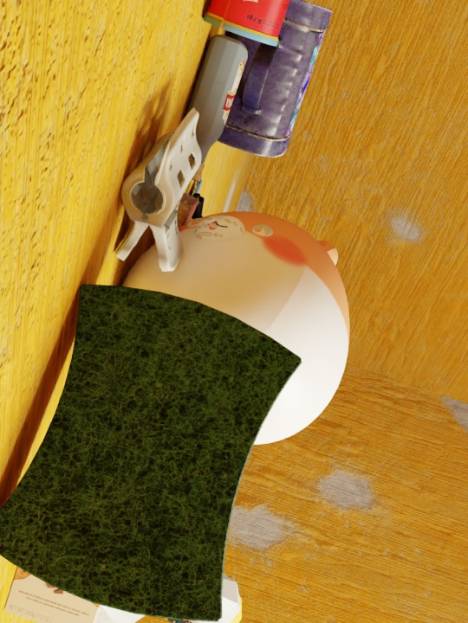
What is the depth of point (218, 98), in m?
0.906
